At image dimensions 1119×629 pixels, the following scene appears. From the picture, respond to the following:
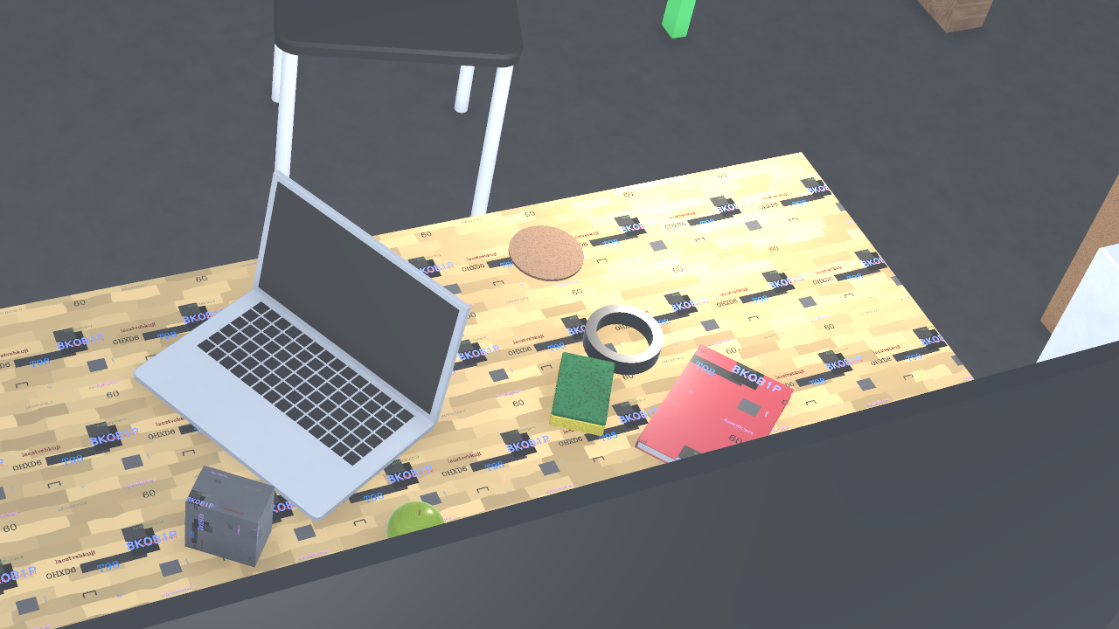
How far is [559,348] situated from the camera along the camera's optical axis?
2.264 meters

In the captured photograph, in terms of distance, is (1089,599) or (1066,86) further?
(1066,86)

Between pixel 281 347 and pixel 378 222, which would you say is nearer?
pixel 281 347

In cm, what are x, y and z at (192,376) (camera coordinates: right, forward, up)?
(-44.8, 211.3, -7.6)

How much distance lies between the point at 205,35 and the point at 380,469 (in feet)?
6.091

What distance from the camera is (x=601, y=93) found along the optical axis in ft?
12.315

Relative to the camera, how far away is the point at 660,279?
7.821ft

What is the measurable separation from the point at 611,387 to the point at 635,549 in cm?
68.0

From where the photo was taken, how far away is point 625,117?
371.2 centimetres

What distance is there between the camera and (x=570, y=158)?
359.1cm

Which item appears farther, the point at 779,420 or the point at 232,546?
the point at 779,420

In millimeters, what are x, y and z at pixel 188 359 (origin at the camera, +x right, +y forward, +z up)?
(-457, 2130, -55)

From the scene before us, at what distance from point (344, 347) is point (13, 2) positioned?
1.851 meters

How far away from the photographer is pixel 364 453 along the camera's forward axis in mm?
2074

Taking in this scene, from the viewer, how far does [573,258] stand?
2378 millimetres

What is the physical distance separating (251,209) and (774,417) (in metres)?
1.450

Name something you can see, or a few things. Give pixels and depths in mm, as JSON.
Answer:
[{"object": "laptop", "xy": [316, 357], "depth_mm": 2167}, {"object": "box", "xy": [229, 515], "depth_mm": 1896}]

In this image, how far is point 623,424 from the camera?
2192 millimetres
